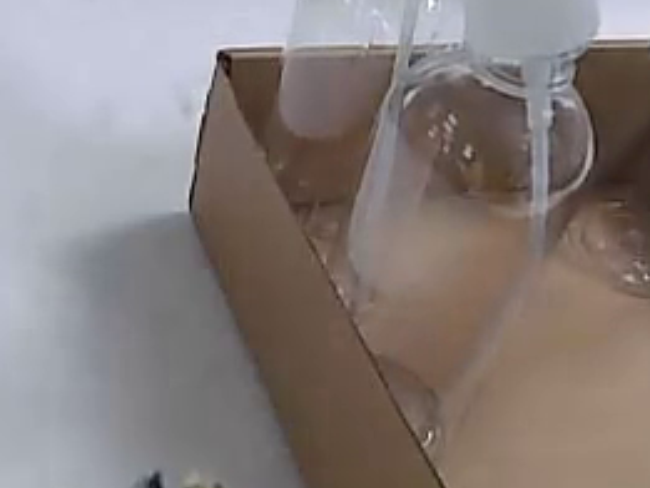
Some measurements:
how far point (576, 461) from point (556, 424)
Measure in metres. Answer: Close to 0.012 m.
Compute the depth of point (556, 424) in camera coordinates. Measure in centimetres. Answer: Depth: 29.0 cm.
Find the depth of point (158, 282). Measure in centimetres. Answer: About 29.5 cm.
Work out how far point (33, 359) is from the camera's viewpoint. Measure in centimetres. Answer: The camera is 26.5 cm from point (33, 359).
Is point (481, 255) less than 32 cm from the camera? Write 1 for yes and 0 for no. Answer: 1
